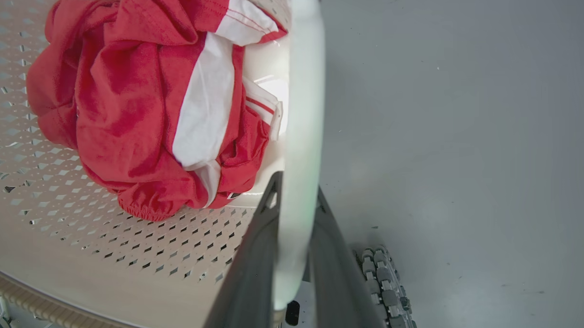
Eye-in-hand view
**Question:** What's the straight distance from the spot at pixel x=459, y=272 over to the spot at pixel x=456, y=99, in centimeters? A rough figure will do. Format: JSON
**Answer:** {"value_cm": 36}

**Question:** closer one? the spot at pixel x=446, y=20 / the spot at pixel x=62, y=14
Format: JSON
**Answer:** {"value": "spot at pixel x=62, y=14"}

**Question:** Which is nearer in depth, the spot at pixel x=459, y=272 or the spot at pixel x=456, y=99? Format: JSON
**Answer:** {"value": "spot at pixel x=456, y=99"}

